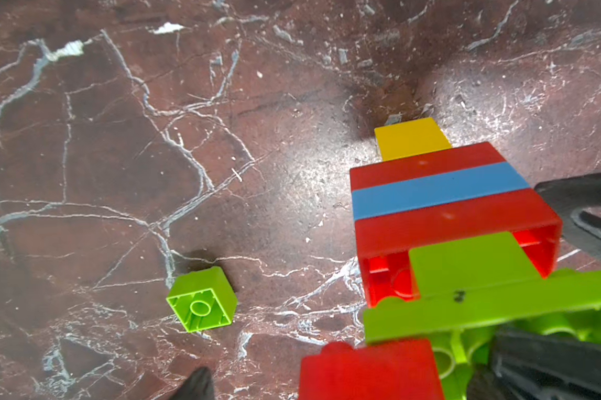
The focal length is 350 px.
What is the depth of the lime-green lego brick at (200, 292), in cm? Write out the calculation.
Physical size ≈ 3.8 cm
Edges: (195, 271), (209, 328)
Size in the image = sqrt((209 - 195)^2 + (328 - 271)^2) = 59 px
Depth = focal length * physical size / size in the image = 350 * 3.8 / 59 = 22.5 cm
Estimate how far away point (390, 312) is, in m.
0.092
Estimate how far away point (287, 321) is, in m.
0.269
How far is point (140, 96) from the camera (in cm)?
18.8
